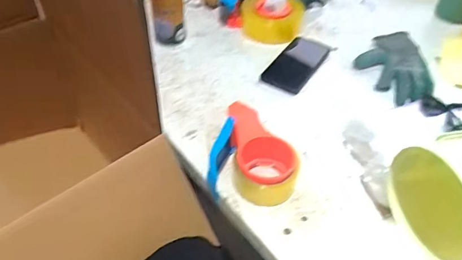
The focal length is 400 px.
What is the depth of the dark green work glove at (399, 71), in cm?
76.3
